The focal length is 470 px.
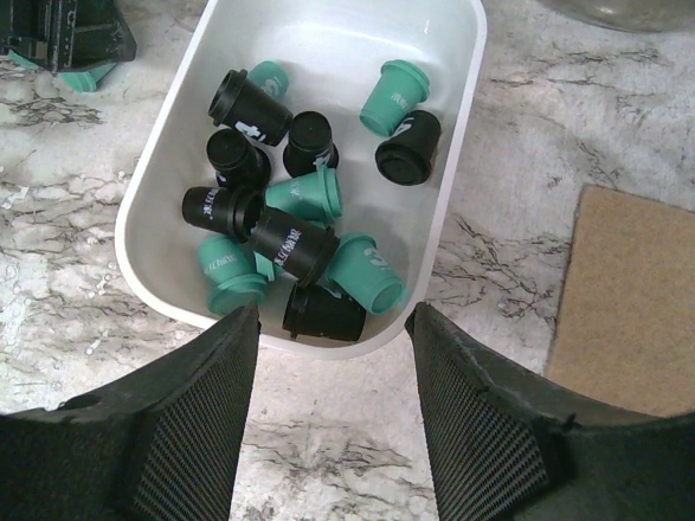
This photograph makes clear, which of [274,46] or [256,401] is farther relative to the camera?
[274,46]

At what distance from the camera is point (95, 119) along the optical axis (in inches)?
12.97

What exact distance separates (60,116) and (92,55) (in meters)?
0.06

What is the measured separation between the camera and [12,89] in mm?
337

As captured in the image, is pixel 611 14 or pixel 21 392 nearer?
pixel 21 392

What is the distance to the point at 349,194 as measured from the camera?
309 millimetres

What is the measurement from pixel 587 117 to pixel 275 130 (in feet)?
0.72

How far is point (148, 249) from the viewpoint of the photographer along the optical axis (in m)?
0.25

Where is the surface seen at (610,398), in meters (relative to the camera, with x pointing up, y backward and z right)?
(-0.081, -0.273, 0.155)

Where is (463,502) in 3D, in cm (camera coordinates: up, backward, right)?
(-4.8, -9.1, 2.3)

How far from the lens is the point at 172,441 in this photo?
0.07 m

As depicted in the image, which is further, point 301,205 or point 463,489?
point 301,205

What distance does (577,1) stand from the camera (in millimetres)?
321

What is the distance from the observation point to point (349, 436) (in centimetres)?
27.3

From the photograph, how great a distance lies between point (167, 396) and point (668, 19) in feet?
1.23

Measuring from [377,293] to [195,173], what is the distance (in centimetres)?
14.1

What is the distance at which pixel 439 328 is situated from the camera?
4.69 inches

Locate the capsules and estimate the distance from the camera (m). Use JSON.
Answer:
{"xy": [298, 243], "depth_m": 0.241}
